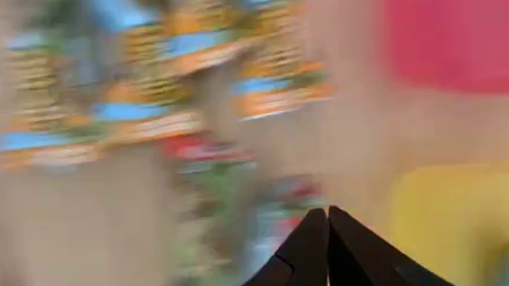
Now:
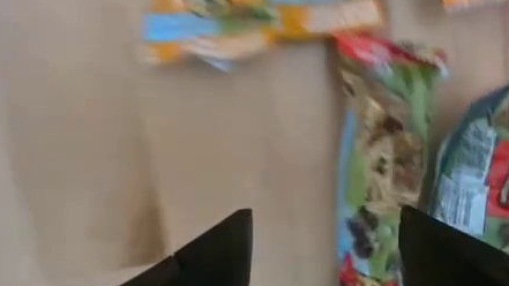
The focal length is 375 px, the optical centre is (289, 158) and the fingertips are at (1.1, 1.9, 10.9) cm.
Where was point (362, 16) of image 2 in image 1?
[184, 125]
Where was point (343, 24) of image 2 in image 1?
[168, 131]
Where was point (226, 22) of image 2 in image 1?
[66, 138]
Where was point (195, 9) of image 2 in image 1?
[39, 131]
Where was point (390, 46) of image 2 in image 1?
[208, 144]
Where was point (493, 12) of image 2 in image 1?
[289, 118]
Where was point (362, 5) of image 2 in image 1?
[183, 116]
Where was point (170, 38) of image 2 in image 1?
[21, 153]
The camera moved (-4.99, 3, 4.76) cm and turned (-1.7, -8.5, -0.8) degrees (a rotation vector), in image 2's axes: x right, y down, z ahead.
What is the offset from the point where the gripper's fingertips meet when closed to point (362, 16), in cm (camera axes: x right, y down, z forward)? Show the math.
Same point in image 1: (184, 125)
Lens distortion: small
Without the rotation = (184, 125) rotated by (1.7, 8.5, 0.8) degrees = (242, 114)
Disparity in x = 242 - 362 = -120 px
Pixels from centre = 242 - 289 = -47 px
Depth = (focal length * move right - pixels from centre * move ahead) / disparity = (375 * (-4.99) - (-47) * 4.76) / (-120) = (-1871.25 - (-223.72)) / (-120) = -1647.53 / (-120) = 13.7 cm
Right of the camera = (x - centre x) * depth / focal length = (362 - 289) * 13.7 / 375 = 2.7 cm
Down from the camera = (y - centre y) * depth / focal length = (16 - 158) * 13.7 / 375 = -5.2 cm
From the fingertips = (right, down, depth) - fingertips = (2.7, -5.2, 13.7) - (1.1, 1.9, 10.9) = (1.6, -7.1, 2.8) cm
Would the fingertips close on that exact spot? no
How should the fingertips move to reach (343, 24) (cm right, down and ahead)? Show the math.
Same point in image 1: (168, 131)
Lens distortion: small
Without the rotation = (168, 131) rotated by (1.7, 8.5, 0.8) degrees = (227, 120)
Disparity in x = 227 - 343 = -116 px
Pixels from centre = 227 - 289 = -62 px
Depth = (focal length * move right - pixels from centre * move ahead) / disparity = (375 * (-4.99) - (-62) * 4.76) / (-116) = (-1871.25 - (-295.12)) / (-116) = -1576.13 / (-116) = 13.6 cm
Right of the camera = (x - centre x) * depth / focal length = (343 - 289) * 13.6 / 375 = 2.0 cm
Down from the camera = (y - centre y) * depth / focal length = (24 - 158) * 13.6 / 375 = -4.9 cm
From the fingertips = (right, down, depth) - fingertips = (2.0, -4.9, 13.6) - (1.1, 1.9, 10.9) = (0.9, -6.8, 2.7) cm
Would the fingertips close on that exact spot? no
